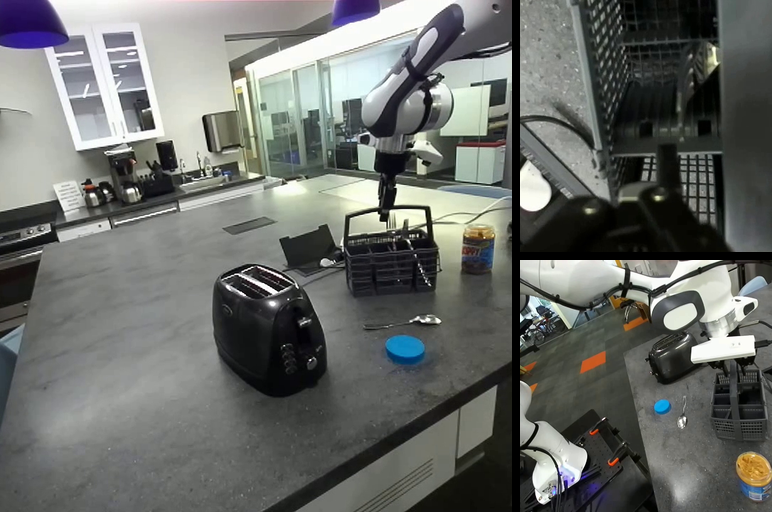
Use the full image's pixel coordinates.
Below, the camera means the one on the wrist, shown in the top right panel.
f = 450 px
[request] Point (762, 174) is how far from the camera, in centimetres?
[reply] 13.6 cm
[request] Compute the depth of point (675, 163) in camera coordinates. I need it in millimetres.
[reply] 149 mm
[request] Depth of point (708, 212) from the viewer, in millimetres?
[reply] 278 mm
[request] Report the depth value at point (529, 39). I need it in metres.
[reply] 0.350 m
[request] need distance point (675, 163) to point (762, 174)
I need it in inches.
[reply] 1.1 in
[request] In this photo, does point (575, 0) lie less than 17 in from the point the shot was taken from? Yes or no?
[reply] yes
